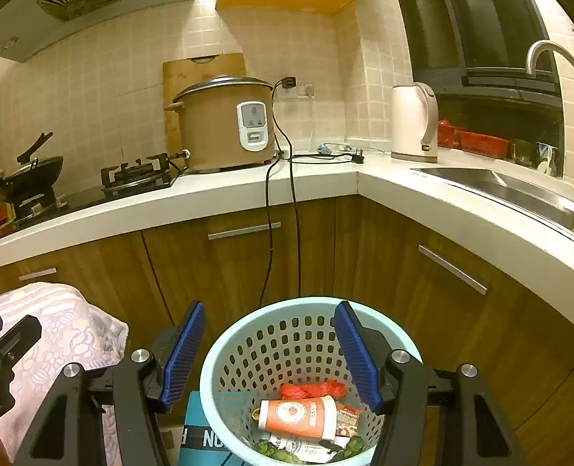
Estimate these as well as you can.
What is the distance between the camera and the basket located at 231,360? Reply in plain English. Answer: The distance from the camera to the basket located at 231,360 is 0.314 metres.
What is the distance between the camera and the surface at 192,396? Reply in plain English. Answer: The distance from the camera to the surface at 192,396 is 0.457 metres.
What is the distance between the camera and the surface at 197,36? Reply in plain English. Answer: The distance from the camera to the surface at 197,36 is 0.733 metres.
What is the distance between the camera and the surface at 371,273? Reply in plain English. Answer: The distance from the camera to the surface at 371,273 is 0.541 metres.
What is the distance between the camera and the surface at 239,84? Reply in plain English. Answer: The distance from the camera to the surface at 239,84 is 0.508 metres.
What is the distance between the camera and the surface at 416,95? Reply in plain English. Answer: The distance from the camera to the surface at 416,95 is 0.572 metres.
